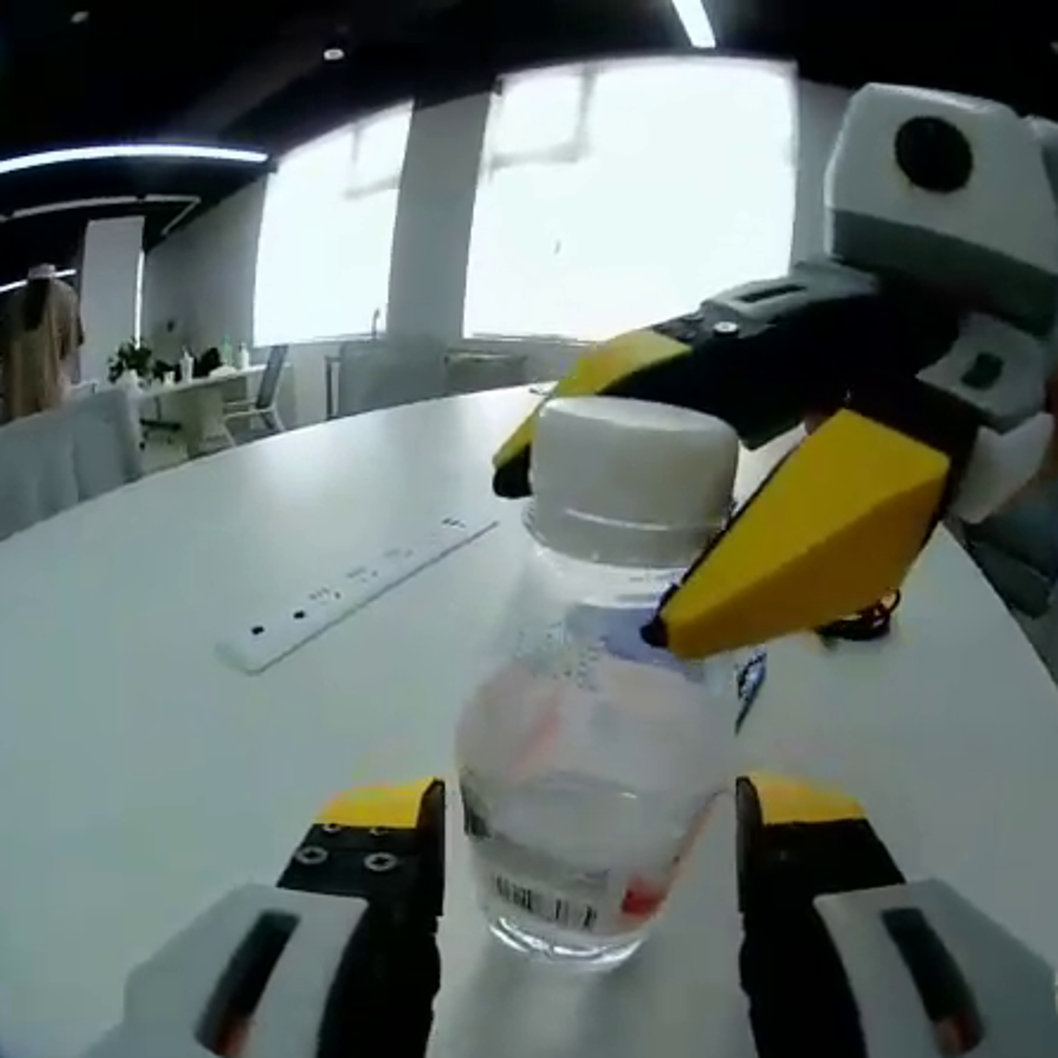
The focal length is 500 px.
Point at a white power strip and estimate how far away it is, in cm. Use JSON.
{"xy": [263, 640], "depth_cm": 27.4}
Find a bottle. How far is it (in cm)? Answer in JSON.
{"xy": [595, 739], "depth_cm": 7.3}
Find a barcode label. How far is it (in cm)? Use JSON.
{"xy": [555, 910], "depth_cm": 9.0}
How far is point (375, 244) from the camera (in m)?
2.637
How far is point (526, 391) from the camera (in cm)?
148.1
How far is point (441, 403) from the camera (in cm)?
117.5
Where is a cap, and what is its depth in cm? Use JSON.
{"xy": [633, 479], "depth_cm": 6.3}
